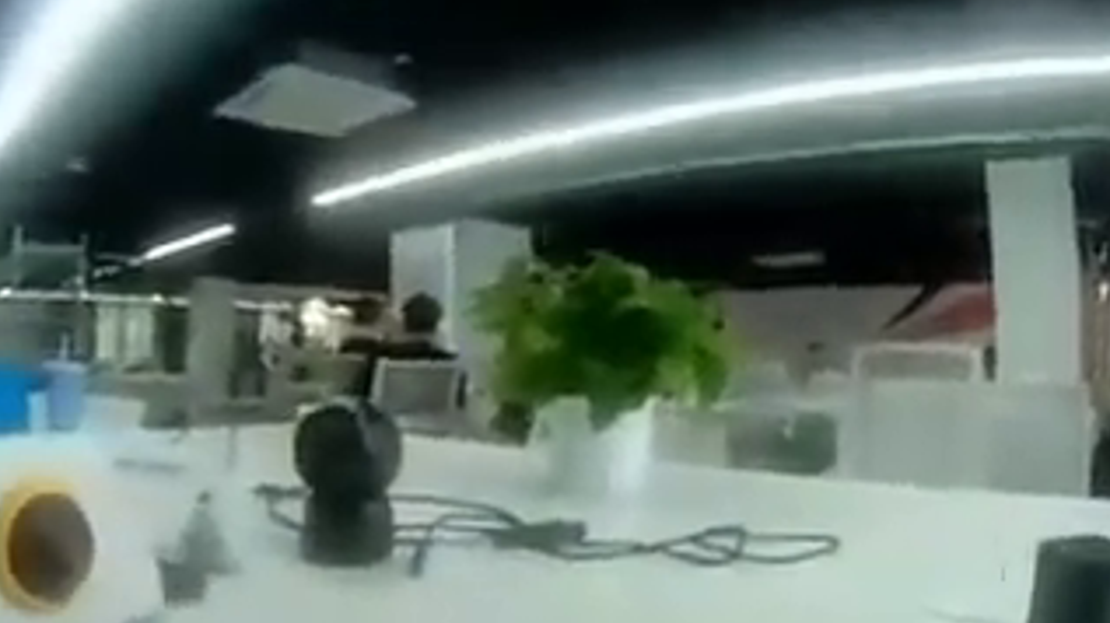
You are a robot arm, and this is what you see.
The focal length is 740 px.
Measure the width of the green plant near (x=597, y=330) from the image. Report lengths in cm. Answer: ~20.3 cm
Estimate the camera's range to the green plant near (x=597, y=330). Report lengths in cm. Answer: ~87.3 cm
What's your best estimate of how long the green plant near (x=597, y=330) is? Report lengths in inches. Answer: ~11.5 in
